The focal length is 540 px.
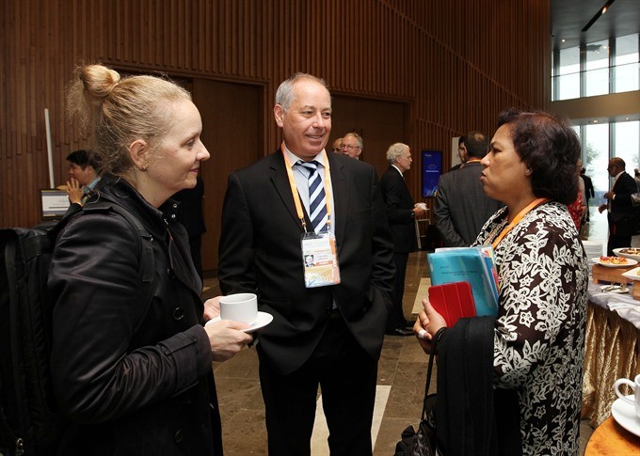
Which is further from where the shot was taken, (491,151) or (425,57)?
(425,57)

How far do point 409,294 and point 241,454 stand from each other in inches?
166

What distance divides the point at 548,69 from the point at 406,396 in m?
15.6

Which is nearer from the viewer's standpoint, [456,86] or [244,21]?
[244,21]

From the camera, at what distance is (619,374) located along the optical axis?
2758 mm

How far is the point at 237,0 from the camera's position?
756cm

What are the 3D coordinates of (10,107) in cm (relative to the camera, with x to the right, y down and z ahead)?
(-349, -136, 605)

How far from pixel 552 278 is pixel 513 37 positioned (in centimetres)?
1387

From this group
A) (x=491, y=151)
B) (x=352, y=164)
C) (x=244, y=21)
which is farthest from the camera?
(x=244, y=21)

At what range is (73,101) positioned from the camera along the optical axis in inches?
53.4

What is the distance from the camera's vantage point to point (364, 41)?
912 cm

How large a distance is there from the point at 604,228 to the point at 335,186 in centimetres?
1642

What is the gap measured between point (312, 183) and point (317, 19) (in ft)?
23.0

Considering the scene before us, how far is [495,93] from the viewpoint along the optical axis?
1270 cm

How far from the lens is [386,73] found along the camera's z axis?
9.47m

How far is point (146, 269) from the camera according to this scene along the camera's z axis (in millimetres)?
1161

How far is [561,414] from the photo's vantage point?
1525 millimetres

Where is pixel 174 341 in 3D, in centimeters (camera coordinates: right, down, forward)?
(-33, 26, 121)

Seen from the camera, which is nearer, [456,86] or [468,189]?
[468,189]

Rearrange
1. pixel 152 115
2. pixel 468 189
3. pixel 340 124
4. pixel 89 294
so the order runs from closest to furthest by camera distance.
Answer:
pixel 89 294 < pixel 152 115 < pixel 468 189 < pixel 340 124

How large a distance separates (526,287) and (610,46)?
2189 centimetres

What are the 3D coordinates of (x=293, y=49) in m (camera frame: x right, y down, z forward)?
(-0.41, -2.72, 8.16)

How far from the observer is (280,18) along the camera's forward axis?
26.2 ft
